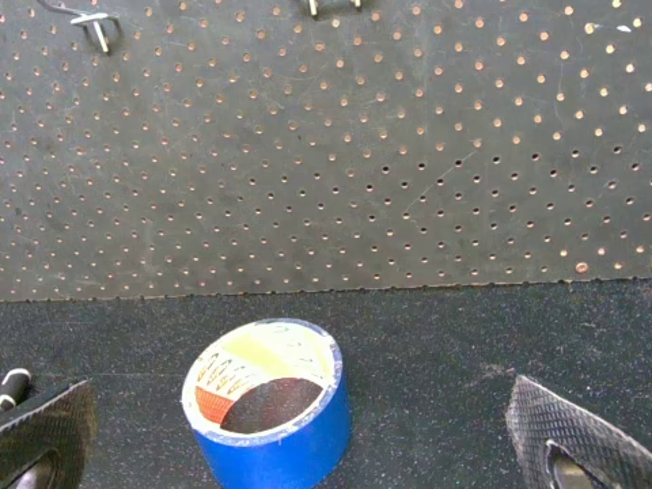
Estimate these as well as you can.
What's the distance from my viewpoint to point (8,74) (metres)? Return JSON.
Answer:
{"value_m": 0.330}
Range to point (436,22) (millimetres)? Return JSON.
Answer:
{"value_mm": 281}
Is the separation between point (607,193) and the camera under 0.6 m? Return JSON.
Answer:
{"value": true}
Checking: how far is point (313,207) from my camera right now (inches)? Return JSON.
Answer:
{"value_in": 13.8}
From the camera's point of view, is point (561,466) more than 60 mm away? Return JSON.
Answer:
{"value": true}
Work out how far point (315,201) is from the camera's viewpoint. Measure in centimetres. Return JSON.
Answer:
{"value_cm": 34.7}
